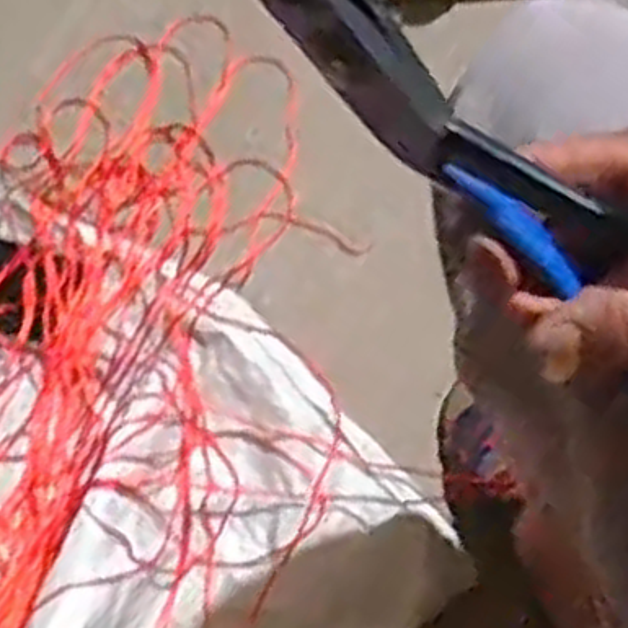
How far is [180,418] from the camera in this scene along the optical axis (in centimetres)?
83.6

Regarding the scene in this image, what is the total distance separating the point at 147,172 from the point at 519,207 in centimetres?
66.7

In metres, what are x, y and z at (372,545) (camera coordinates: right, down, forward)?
(0.043, 0.169, 0.809)

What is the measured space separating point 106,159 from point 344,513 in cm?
36.2

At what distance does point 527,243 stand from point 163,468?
1.806 ft

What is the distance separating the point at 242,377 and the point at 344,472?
0.347 feet

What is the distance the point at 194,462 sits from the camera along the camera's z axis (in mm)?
828

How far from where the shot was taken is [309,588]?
31.53 inches

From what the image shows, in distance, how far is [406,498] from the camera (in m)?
0.811

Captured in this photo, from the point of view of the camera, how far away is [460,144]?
296 millimetres

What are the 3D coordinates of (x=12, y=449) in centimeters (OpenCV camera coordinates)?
(-22.5, 10.2, 86.1)

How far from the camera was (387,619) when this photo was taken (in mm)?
802

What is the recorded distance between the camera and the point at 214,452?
0.833 metres

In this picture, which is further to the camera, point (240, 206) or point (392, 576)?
point (240, 206)

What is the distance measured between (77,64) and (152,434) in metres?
0.349

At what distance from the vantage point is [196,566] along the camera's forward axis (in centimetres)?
81.2

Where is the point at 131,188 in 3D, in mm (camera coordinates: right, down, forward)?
(-148, -103, 934)

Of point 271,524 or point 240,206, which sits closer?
point 271,524

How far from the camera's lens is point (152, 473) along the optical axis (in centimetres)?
81.4

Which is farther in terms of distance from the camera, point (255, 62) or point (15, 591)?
point (255, 62)

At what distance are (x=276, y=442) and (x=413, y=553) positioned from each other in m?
0.131
